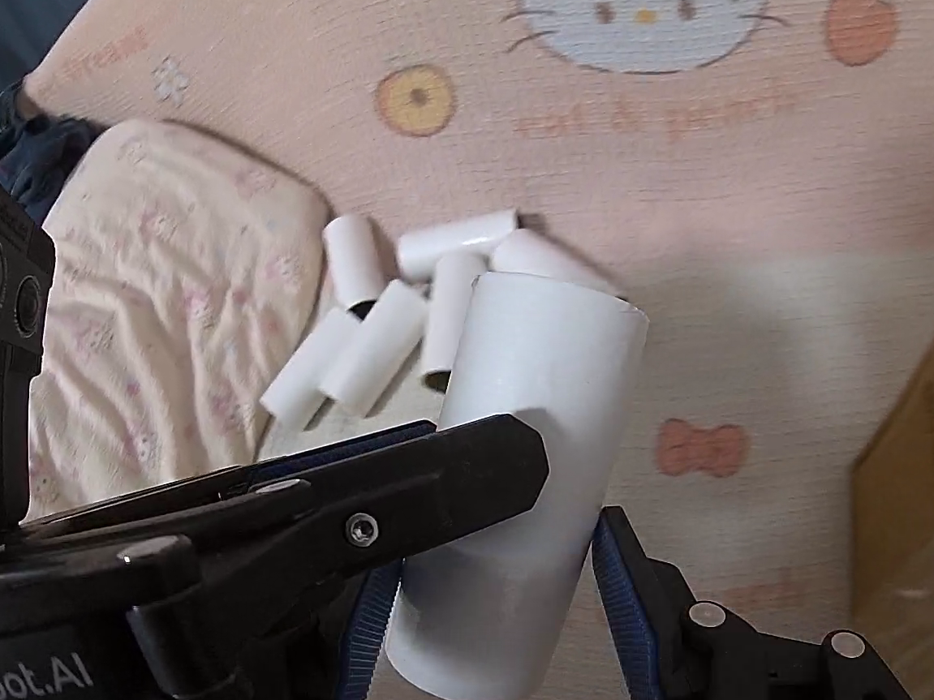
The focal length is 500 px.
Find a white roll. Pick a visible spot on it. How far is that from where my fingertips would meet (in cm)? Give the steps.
Where the fingertips would meet: pixel (497, 524), depth ≈ 12.9 cm
White roll: pixel (389, 332), depth ≈ 37.6 cm
Ahead = object depth - fingertip depth = 37.6 - 12.9 = 24.7 cm
Right of the fingertips ≈ -8.1 cm
Down from the fingertips ≈ -7.8 cm
Distance = sqrt(ahead^2 + right^2 + down^2) = sqrt(24.7^2 + (-8.1)^2 + (-7.8)^2) = 27.1 cm
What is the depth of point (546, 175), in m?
0.374
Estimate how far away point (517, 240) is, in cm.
36.3
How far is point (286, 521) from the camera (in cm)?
6.5
